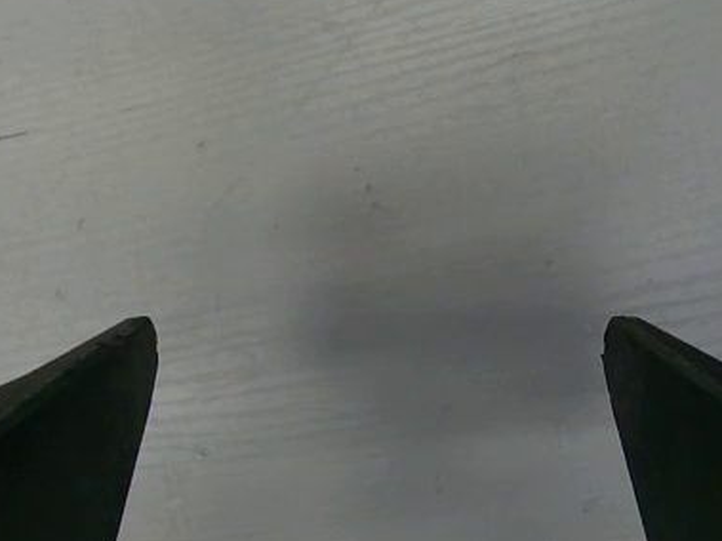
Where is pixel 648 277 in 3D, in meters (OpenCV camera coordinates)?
(0.070, 0.002, 0.180)

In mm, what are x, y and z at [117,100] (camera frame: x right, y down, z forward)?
(-62, -43, 189)

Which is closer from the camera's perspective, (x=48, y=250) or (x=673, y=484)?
(x=673, y=484)

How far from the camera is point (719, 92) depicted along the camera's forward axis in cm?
17.0

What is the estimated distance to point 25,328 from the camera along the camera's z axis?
8.04 inches

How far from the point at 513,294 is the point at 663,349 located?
67mm

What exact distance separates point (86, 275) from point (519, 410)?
117mm

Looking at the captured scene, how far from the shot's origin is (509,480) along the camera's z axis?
19.4cm

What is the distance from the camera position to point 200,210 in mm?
192

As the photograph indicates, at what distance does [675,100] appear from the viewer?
17.1 cm

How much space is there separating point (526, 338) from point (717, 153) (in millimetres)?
63

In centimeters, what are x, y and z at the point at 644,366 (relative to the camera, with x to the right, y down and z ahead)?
(4.8, 1.6, 12.5)

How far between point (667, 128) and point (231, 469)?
0.462 ft

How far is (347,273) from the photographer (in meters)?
0.190

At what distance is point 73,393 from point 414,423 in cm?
10.2

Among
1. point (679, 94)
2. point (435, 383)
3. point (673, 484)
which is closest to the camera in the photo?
point (673, 484)

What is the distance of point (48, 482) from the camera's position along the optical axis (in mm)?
105

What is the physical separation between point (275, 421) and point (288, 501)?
2.2cm

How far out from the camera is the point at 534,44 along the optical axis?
0.568 feet

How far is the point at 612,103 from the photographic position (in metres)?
0.173

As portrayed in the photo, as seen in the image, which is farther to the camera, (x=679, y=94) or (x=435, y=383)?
(x=435, y=383)

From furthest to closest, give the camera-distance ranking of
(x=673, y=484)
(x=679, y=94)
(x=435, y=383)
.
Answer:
(x=435, y=383), (x=679, y=94), (x=673, y=484)

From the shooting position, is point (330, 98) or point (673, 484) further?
point (330, 98)
